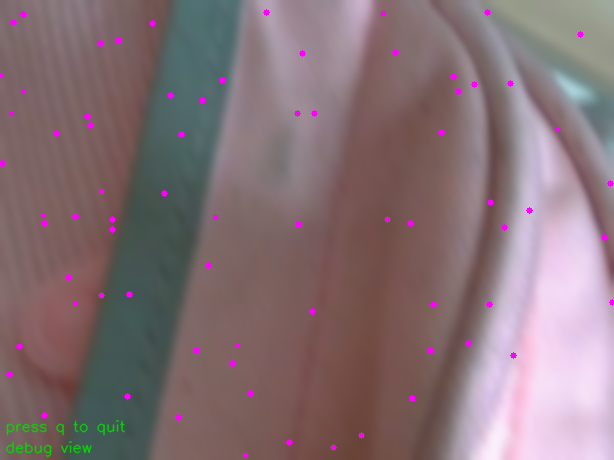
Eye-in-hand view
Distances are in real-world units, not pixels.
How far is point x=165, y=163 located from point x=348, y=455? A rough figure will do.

Straight-line distance, point x=165, y=163 to point x=348, y=455: 2 inches.

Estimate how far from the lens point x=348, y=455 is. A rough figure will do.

The distance between the lens and point x=348, y=455 is 4 inches.

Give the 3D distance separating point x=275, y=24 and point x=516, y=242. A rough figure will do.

Taking depth into account, point x=275, y=24 and point x=516, y=242 are 2 inches apart.

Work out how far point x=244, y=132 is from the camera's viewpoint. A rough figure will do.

From the look of it, point x=244, y=132 is 4 inches from the camera.

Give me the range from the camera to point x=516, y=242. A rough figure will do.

Point x=516, y=242 sits 4 inches from the camera.

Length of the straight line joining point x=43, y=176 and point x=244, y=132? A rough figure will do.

The Euclidean distance from point x=43, y=176 to point x=244, y=132 measures 1 inch.

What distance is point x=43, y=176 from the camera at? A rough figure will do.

From the lens, point x=43, y=176 is about 4 inches away.

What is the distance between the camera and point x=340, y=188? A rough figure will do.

Seen from the camera, point x=340, y=188 lies at a depth of 4 inches.

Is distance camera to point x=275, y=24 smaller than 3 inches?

nope

